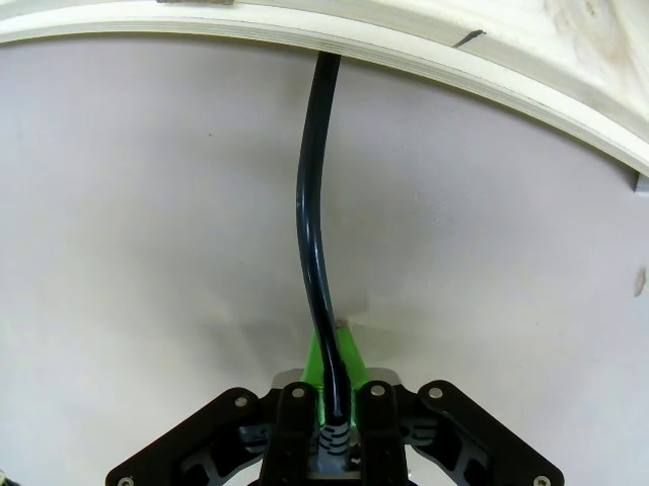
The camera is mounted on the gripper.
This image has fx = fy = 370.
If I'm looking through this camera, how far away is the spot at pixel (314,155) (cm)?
11.2
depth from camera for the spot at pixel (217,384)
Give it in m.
0.169
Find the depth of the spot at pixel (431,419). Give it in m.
0.095
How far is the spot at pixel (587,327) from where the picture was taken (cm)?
15.5
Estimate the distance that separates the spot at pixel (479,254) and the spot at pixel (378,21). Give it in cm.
10.6
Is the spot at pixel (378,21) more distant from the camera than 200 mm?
nope
